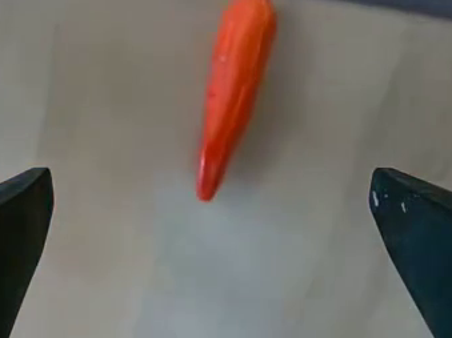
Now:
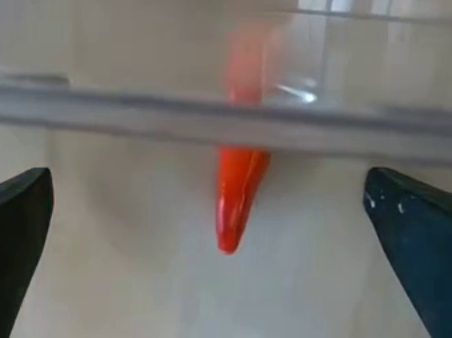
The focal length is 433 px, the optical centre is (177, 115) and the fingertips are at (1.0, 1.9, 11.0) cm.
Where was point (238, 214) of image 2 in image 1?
[215, 169]
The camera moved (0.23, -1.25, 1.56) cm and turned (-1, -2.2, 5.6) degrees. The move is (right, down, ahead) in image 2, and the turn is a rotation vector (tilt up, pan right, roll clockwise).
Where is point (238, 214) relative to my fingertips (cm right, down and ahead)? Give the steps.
Same point in image 1: (215, 169)
Lens distortion: small
With the camera's turn undone = (215, 169) rotated by (1, 2.2, -5.6) degrees = (236, 157)
Disparity in y = 157 − 214 = -57 px
Pixels from centre = 157 − 115 = 42 px
Depth = (focal length × move down − pixels from centre × move ahead) / disparity = (433 × (-1.25) − 42 × 1.56) / (-57) = (-541.25 − 65.52) / (-57) = -606.77 / (-57) = 10.6 cm
Right of the camera = (x − centre x) × depth / focal length = (238 − 177) × 10.6 / 433 = 1.5 cm
Down from the camera = (y − centre y) × depth / focal length = (214 − 115) × 10.6 / 433 = 2.4 cm
From the fingertips = (right, down, depth) − fingertips = (1.5, 2.4, 10.6) − (1.0, 1.9, 11.0) = (0.5, 0.5, -0.4) cm
Between the fingers? yes
